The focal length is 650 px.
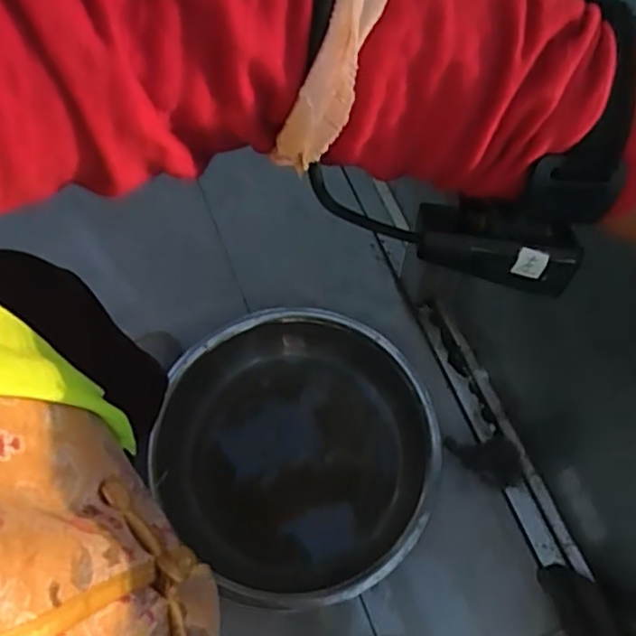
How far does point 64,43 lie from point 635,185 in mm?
197

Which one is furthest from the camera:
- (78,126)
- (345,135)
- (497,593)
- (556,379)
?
(556,379)

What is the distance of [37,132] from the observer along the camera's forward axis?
0.179 metres

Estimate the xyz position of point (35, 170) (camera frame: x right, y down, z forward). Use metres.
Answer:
(-0.082, -0.043, 0.190)

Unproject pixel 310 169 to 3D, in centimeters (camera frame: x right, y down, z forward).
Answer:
(-0.3, -5.3, 23.2)

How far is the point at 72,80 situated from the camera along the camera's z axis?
0.171 metres

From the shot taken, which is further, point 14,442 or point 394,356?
point 394,356

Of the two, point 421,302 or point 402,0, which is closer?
point 402,0

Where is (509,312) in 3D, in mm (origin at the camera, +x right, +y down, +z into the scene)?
(250, -8, 847)

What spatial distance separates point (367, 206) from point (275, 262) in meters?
0.367

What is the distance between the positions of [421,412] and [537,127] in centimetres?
59.3

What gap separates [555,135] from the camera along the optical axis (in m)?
0.221

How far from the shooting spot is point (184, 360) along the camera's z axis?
794mm

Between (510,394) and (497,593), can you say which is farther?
(510,394)

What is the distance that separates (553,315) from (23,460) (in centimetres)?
72.5

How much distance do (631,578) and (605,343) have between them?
27.7 cm

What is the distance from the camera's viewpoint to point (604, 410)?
34.63 inches

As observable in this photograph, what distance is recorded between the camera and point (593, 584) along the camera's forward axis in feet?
2.430

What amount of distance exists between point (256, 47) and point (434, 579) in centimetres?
74.7

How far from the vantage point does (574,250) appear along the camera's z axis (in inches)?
11.08

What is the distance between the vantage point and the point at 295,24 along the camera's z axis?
0.194 metres

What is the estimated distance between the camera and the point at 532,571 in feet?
2.545

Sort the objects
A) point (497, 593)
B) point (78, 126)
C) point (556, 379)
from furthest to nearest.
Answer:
point (556, 379)
point (497, 593)
point (78, 126)
